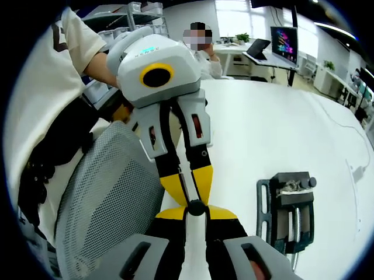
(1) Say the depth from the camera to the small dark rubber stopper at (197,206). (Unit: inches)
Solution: 4.5 inches
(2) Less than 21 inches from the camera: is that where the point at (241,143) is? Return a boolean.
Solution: true
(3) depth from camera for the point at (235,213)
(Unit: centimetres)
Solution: 18.8 centimetres
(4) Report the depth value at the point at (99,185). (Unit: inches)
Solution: 6.3 inches
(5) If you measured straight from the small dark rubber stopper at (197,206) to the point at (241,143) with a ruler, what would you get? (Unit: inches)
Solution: 8.3 inches
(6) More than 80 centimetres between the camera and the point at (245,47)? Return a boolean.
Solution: true
